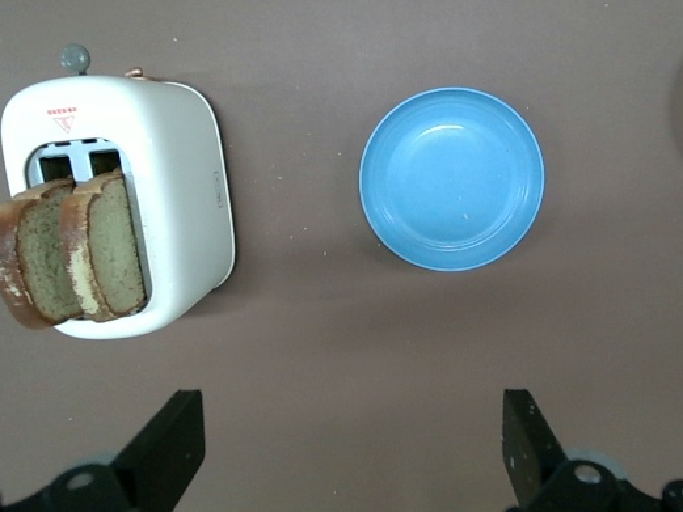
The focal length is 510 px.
To be aimed dead at the tan bread slice at 25,242, I should move in my camera view up.
The blue plate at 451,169 is located 0.418 metres from the end effector's fingertips.
To reach the tan bread slice at 25,242, the hand has to go left.
From the look of it, the tan bread slice at 25,242 is 0.356 metres from the camera.
